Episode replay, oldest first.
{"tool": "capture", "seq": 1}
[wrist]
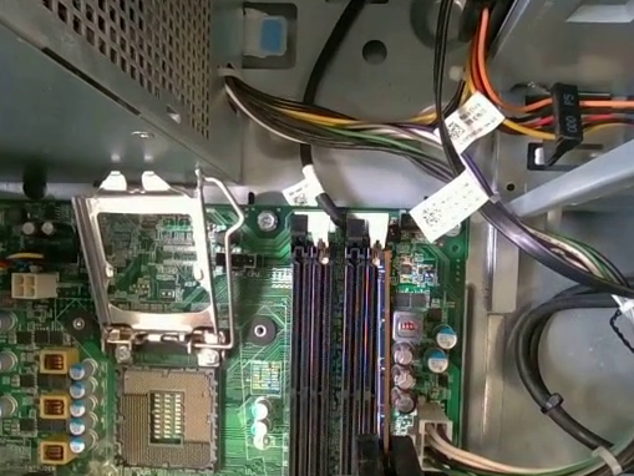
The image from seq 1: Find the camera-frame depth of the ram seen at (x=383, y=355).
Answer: 19.0 cm.
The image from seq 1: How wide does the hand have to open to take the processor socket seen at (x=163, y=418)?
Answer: 3.9 cm.
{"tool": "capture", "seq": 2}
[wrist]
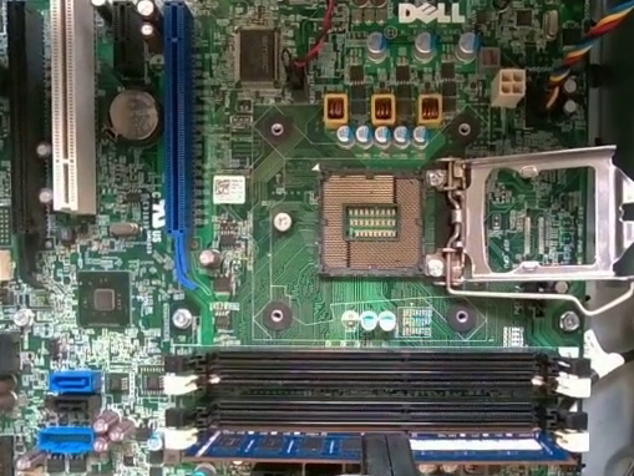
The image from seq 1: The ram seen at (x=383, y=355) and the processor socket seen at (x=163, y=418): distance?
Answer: 9.3 cm.
